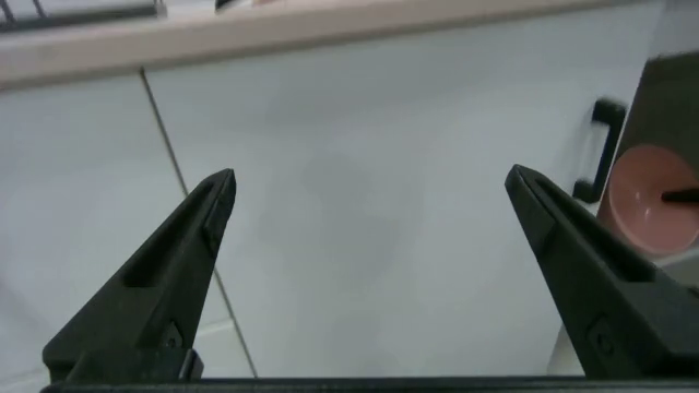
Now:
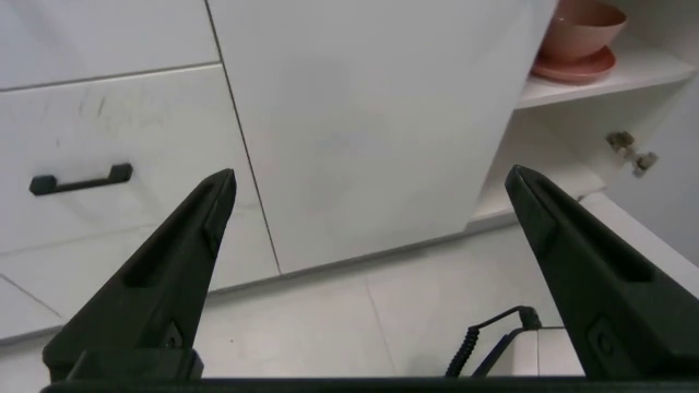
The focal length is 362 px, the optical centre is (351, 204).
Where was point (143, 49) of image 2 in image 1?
hidden
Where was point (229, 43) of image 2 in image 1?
[239, 299]
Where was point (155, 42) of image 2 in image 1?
hidden
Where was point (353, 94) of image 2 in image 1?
[385, 322]
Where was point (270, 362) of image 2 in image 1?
out of view
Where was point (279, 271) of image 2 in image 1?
out of view
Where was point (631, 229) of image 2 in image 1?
out of view
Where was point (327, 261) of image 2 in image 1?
out of view
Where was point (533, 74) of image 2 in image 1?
hidden
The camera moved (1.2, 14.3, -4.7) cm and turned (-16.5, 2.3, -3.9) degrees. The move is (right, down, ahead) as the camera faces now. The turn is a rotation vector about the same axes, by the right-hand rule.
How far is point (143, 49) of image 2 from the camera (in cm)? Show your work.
Match in image 1: hidden, so can't triangulate
Depth ≈ 33.7 cm
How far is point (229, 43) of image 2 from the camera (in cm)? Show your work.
Match in image 1: (239, 299)
Lens distortion: small
Corrected for the turn = (239, 299) rotated by (16.5, -2.3, 3.9) degrees = (224, 185)
Disparity in y = 185 - 43 = 142 px
Pixels from centre = 185 - 204 = -19 px
Depth = (focal length × move down - pixels from centre × move ahead) / disparity = (362 × 14.3 - (-19) × (-4.7)) / 142 = (5176.6 - 89.3) / 142 = 5087.3 / 142 = 35.8 cm
